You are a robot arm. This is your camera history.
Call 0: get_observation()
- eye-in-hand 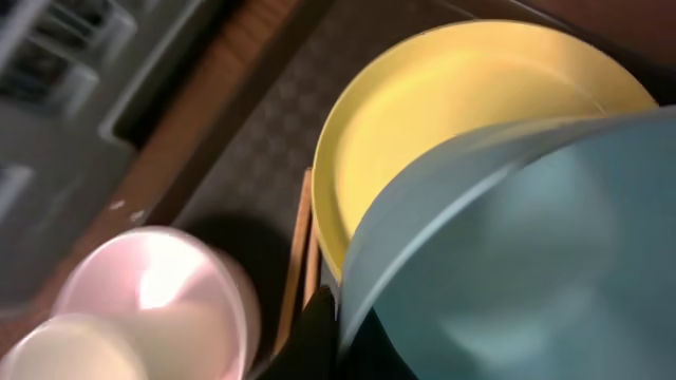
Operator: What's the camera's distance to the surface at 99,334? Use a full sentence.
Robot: In this image, the depth of the surface at 99,334 is roughly 15 centimetres.
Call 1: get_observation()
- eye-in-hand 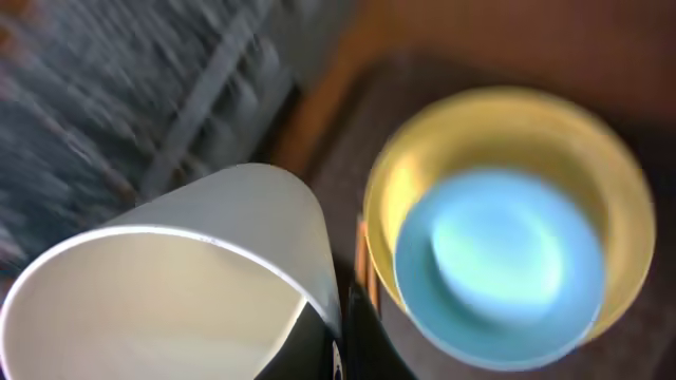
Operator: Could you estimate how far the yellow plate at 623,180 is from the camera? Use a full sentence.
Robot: The photo places the yellow plate at 623,180 at a depth of 23 centimetres.
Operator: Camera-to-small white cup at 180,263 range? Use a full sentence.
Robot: The z-distance from the camera to the small white cup at 180,263 is 12 centimetres.
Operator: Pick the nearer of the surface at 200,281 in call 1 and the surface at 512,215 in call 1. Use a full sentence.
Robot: The surface at 200,281 in call 1 and the surface at 512,215 in call 1 differ in depth, and the closer of them is the surface at 200,281 in call 1.
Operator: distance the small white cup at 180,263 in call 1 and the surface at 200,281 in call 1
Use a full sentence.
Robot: The surface at 200,281 in call 1 lies at a distance from the small white cup at 180,263 in call 1 of about 1 centimetre.
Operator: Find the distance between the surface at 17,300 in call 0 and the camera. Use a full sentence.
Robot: Relative to the camera, the surface at 17,300 in call 0 sits at a depth of 25 centimetres.
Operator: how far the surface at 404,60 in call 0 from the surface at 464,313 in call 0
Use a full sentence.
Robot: In the real scene, the surface at 404,60 in call 0 and the surface at 464,313 in call 0 are separated by 15 centimetres, point to point.
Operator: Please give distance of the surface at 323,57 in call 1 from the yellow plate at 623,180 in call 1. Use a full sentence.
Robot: The actual distance between the surface at 323,57 in call 1 and the yellow plate at 623,180 in call 1 is close to 27 centimetres.
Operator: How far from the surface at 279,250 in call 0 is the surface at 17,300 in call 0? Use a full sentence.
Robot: The direct distance between the surface at 17,300 in call 0 and the surface at 279,250 in call 0 works out to 21 centimetres.
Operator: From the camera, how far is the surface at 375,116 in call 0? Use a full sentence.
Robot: The camera is separated from the surface at 375,116 in call 0 by 22 centimetres.
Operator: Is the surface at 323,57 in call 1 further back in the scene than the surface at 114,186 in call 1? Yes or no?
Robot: No
